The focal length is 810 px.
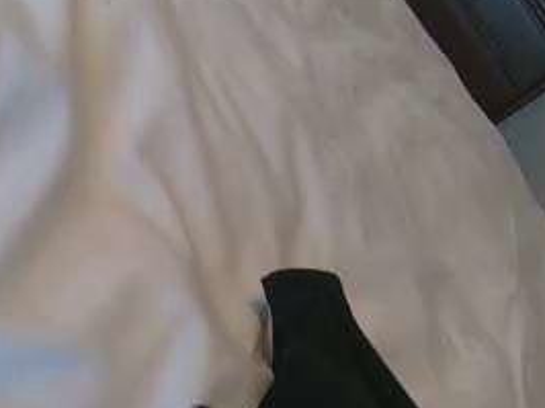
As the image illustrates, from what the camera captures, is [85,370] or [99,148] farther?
[99,148]

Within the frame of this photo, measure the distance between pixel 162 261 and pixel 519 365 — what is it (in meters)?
0.398

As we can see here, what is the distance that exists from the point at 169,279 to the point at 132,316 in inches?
1.15

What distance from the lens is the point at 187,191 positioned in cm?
33.6

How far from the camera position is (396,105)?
845mm

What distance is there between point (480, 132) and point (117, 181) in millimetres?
1019

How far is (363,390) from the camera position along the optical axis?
0.319 metres

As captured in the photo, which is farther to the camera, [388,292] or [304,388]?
[388,292]

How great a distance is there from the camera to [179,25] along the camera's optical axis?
16.93 inches

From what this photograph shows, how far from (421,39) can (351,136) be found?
814 millimetres

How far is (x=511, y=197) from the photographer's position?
3.648ft

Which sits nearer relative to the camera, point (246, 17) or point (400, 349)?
point (400, 349)

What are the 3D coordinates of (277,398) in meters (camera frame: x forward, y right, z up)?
(0.282, 0.002, -0.069)

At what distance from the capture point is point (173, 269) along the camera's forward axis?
0.279 m

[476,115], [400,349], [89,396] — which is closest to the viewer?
[89,396]

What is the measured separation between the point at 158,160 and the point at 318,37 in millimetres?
459

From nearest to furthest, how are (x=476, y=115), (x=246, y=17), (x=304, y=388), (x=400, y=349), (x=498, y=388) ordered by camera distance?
(x=304, y=388) → (x=400, y=349) → (x=498, y=388) → (x=246, y=17) → (x=476, y=115)

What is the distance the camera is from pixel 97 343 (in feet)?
0.745

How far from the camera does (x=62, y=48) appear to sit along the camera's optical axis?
11.67 inches

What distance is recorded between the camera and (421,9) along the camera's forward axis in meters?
2.932

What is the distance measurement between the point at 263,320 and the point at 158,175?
7.3 cm

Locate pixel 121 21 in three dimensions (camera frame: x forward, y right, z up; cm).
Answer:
(37.2, -6.8, 8.1)

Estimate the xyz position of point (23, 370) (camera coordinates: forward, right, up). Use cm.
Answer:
(20.4, -6.5, -4.3)
